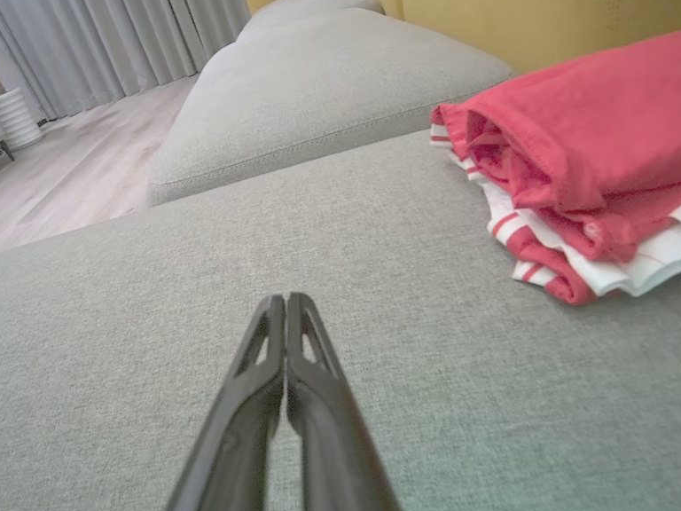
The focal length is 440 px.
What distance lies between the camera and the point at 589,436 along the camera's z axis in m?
0.149

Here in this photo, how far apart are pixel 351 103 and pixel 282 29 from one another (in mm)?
779

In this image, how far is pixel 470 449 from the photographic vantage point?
0.496ft

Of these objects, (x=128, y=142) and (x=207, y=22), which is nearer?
(x=128, y=142)

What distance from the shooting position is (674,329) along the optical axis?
0.577 ft

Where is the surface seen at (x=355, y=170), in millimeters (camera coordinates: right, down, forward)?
(11, -67, 352)

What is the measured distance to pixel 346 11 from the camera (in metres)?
1.243

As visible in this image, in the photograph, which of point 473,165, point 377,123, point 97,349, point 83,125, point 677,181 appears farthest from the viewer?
point 83,125

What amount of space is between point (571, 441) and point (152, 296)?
0.716 ft

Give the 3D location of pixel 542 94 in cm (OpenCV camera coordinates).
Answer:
(10.0, -8.0, 23.4)

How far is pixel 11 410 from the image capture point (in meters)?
0.200

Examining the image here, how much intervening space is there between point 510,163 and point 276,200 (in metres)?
0.168

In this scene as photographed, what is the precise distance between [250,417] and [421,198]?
234mm

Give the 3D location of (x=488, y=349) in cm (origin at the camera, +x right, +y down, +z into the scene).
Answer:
(5.8, 3.7, 18.1)

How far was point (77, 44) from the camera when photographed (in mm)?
3214

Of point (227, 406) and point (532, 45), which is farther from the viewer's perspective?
point (532, 45)

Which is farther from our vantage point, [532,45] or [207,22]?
[207,22]

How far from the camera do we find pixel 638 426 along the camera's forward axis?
0.491 feet

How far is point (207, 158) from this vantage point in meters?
0.583

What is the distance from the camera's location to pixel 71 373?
0.695 ft

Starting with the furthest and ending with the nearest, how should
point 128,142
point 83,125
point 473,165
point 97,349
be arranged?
1. point 83,125
2. point 128,142
3. point 473,165
4. point 97,349

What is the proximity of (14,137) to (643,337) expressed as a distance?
3.583 metres

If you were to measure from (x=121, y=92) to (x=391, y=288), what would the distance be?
395.9 centimetres
